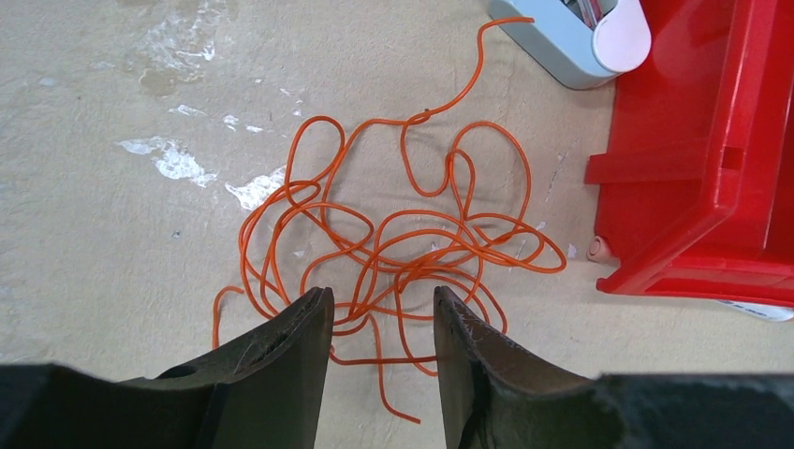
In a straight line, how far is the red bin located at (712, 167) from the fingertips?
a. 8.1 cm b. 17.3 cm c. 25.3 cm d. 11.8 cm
d
